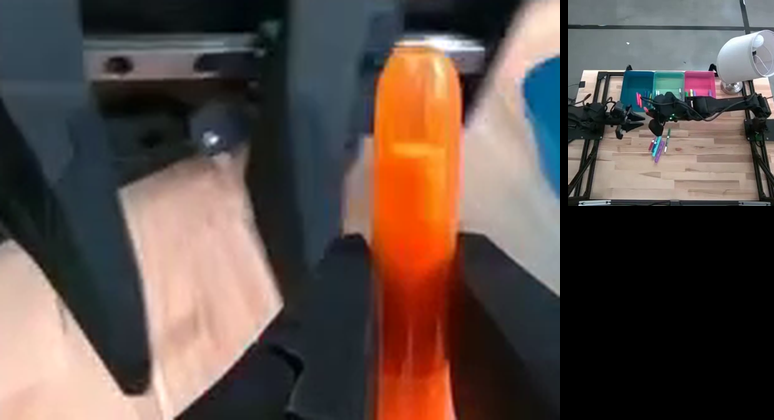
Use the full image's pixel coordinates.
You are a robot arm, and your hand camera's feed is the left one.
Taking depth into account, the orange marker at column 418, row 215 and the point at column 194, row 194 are 17 inches apart.
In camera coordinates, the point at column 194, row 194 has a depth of 20 inches.
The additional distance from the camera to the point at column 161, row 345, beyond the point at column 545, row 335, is 15 inches.
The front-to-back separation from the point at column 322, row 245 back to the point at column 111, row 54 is 1 inch.
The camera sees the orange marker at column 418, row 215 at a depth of 4 inches.
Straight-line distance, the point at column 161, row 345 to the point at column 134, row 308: 13 inches.
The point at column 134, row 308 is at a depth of 6 inches.
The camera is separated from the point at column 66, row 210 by 6 inches.
